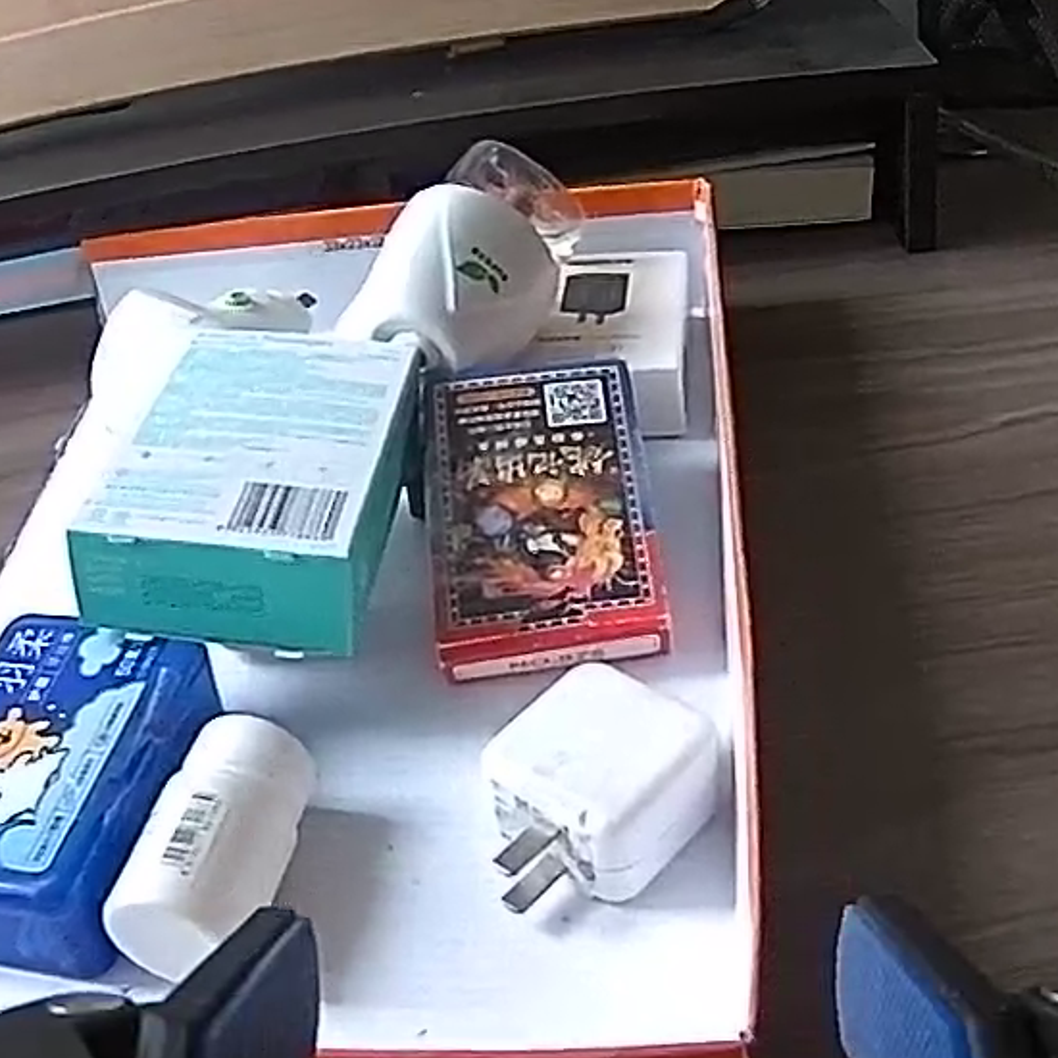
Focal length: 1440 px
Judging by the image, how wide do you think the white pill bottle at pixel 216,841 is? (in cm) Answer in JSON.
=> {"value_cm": 3.1}
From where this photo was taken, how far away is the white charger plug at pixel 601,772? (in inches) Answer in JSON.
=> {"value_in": 11.7}
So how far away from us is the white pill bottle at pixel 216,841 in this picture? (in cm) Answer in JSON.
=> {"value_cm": 28.9}
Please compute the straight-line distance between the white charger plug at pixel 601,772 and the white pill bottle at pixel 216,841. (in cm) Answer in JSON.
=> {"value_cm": 8.1}
